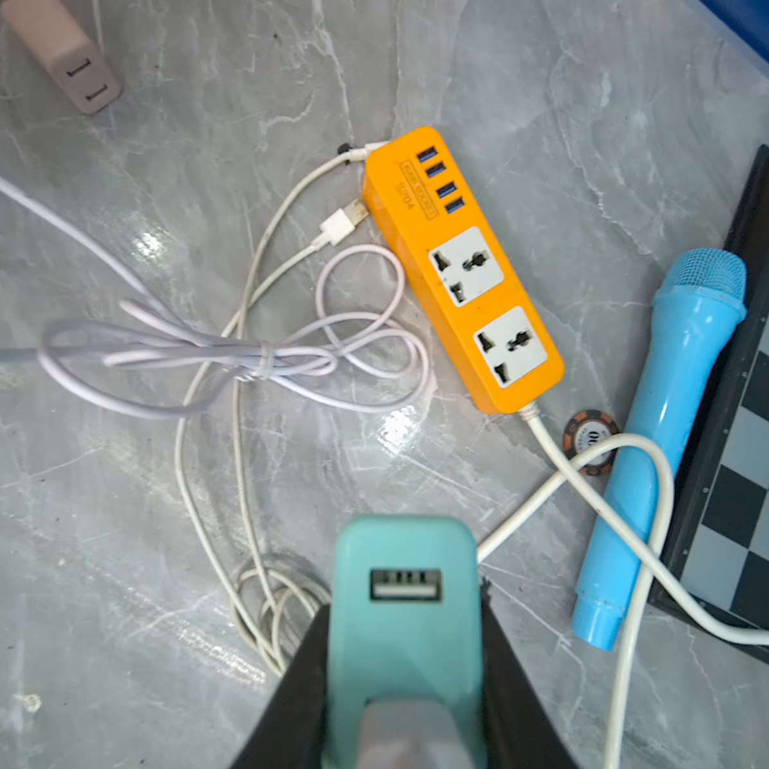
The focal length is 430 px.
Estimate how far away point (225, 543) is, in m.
0.24
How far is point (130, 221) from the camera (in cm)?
24.7
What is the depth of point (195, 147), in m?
0.26
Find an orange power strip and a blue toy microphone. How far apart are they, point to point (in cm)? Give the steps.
Orange power strip: at (431, 221), depth ≈ 24.6 cm
Blue toy microphone: at (697, 301), depth ≈ 25.8 cm
Offset in the image plane ≈ 16.5 cm
Depth offset = 25.8 − 24.6 = 1.2 cm
Total distance = √(offset in the image plane² + depth offset²) = √(16.5² + 1.2²) = 16.5 cm
